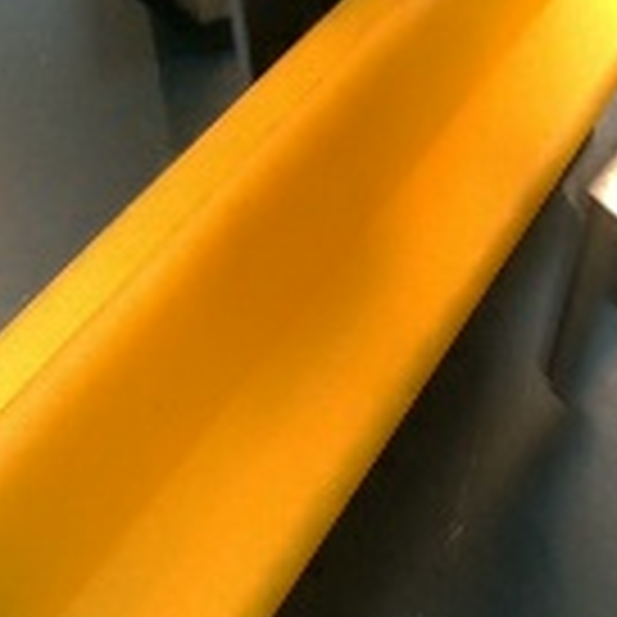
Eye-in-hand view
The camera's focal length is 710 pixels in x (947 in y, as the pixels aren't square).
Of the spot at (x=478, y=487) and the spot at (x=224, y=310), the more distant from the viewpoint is the spot at (x=478, y=487).
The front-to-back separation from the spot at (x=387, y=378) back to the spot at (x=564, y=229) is 0.046 metres.
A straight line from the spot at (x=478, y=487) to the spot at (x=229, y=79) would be 0.106 metres long.
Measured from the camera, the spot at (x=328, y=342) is 0.113 metres away.
